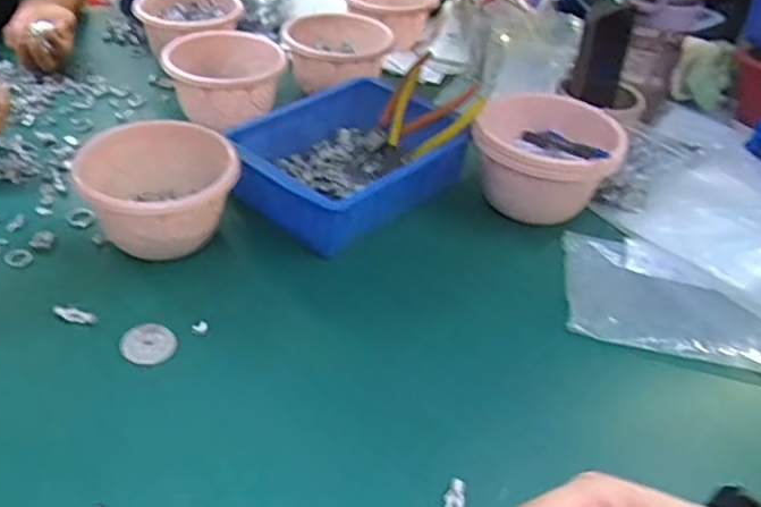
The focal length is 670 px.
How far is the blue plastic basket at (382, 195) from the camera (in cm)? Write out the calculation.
Edge pixels: (292, 236), (467, 131)
True size ≈ 22.7 cm
Apparent size = sqrt((467 - 292)^2 + (236 - 131)^2) = 204 px
Distance = focal length * true size / apparent size = 670 * 22.7 / 204 = 74.6 cm
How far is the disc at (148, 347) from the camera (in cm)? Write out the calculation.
Edge pixels: (118, 344), (178, 344)
True size ≈ 5.0 cm
Apparent size = 178 - 118 = 60 px
Distance = focal length * true size / apparent size = 670 * 5.0 / 60 = 55.8 cm
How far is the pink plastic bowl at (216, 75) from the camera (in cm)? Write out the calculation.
Edge pixels: (160, 65), (288, 65)
True size ≈ 16.6 cm
Apparent size = 288 - 160 = 128 px
Distance = focal length * true size / apparent size = 670 * 16.6 / 128 = 86.9 cm
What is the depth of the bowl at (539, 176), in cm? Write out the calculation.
Edge pixels: (472, 138), (628, 138)
True size ≈ 17.2 cm
Apparent size = 628 - 472 = 156 px
Distance = focal length * true size / apparent size = 670 * 17.2 / 156 = 73.9 cm
